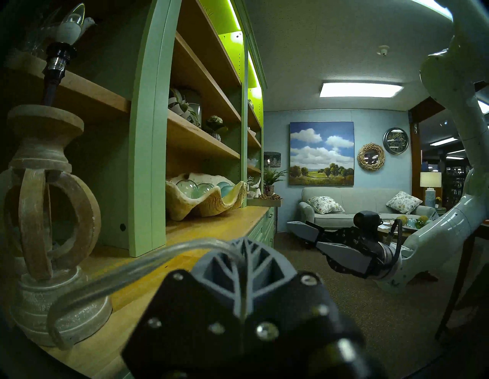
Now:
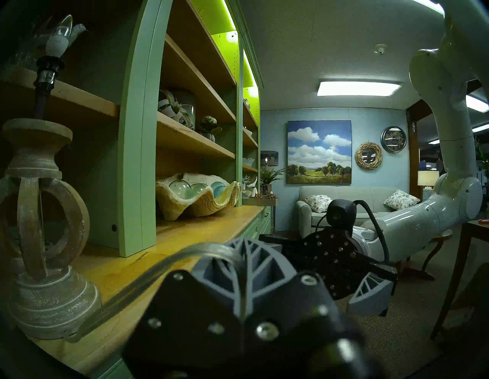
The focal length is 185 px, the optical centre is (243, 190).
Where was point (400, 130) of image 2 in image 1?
[402, 131]
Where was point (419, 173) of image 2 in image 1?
[422, 174]
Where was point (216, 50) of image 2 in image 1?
[223, 49]
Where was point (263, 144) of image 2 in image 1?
[266, 145]
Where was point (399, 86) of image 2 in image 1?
[401, 88]
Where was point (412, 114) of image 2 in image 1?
[414, 115]
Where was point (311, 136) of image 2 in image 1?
[314, 138]
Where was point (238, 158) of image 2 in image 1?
[243, 158]
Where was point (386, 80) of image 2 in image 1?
[388, 82]
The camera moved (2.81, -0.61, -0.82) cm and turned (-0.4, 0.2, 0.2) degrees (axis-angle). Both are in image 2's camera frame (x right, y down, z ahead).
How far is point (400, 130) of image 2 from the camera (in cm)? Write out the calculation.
In image 1: (402, 131)
Lens distortion: too large to triangulate
Depth by eye ≈ 316.3 cm
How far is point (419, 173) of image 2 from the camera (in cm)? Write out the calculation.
In image 1: (422, 174)
Lens distortion: too large to triangulate
Depth by eye ≈ 275.3 cm
